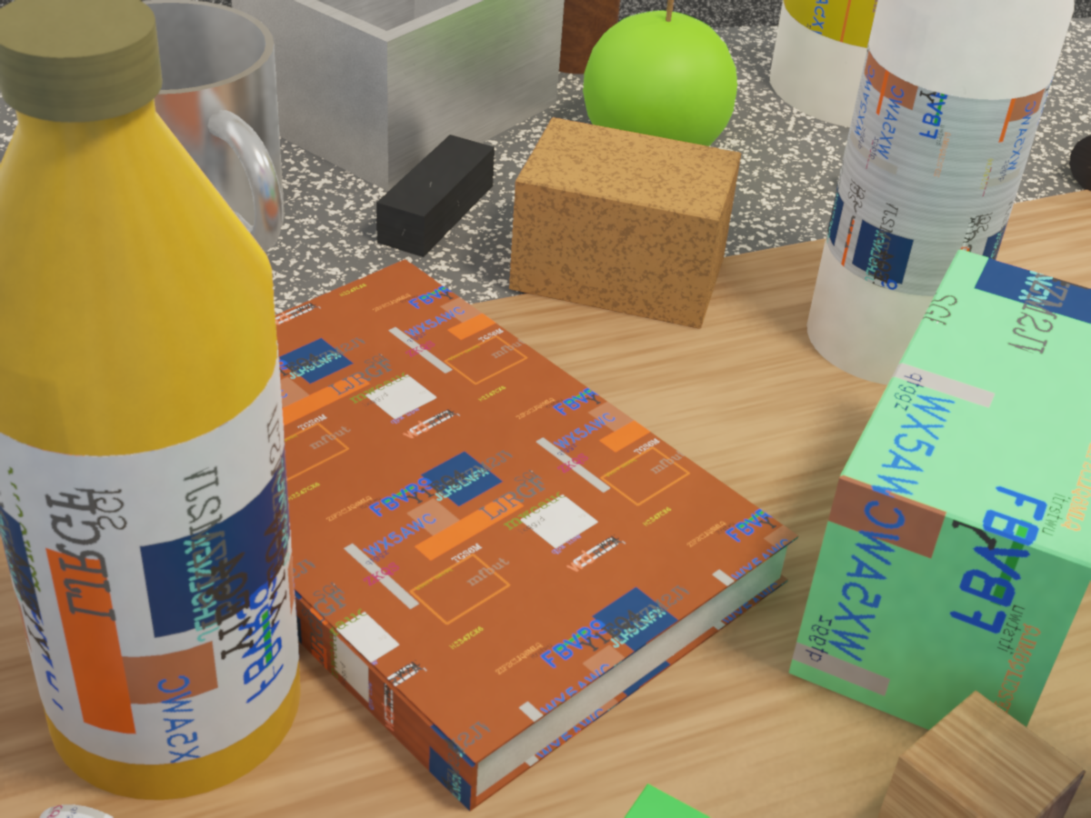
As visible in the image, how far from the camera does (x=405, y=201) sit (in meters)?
0.567

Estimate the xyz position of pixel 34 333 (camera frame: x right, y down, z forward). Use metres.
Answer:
(-0.100, -0.015, 0.281)

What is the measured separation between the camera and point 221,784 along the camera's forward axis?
0.373m

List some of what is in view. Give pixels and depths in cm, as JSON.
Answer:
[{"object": "bottle", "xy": [136, 422], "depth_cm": 29.1}, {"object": "book", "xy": [490, 531], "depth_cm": 42.4}]

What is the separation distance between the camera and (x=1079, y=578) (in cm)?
35.0

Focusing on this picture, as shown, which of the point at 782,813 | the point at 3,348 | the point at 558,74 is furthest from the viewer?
the point at 558,74

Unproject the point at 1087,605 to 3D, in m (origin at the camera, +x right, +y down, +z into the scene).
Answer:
(0.167, 0.061, 0.444)

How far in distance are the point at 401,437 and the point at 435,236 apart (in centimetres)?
14.4

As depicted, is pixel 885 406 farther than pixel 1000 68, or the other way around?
pixel 1000 68

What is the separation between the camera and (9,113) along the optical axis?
63.9cm

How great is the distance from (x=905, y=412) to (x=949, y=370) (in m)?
0.026

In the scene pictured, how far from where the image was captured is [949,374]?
0.402 metres

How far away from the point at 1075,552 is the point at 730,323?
21.7cm

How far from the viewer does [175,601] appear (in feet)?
1.068

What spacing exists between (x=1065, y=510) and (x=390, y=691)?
17.9 centimetres

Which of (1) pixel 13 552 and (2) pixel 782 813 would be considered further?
(2) pixel 782 813

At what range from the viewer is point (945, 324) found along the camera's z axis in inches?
16.56

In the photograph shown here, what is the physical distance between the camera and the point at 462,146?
603 millimetres
